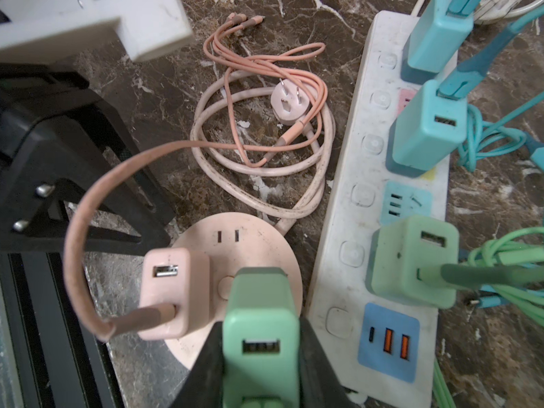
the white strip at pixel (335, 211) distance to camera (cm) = 16.9
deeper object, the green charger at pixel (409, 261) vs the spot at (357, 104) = spot at (357, 104)
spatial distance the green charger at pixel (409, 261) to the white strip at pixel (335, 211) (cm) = 6.1
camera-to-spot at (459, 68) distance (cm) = 12.5
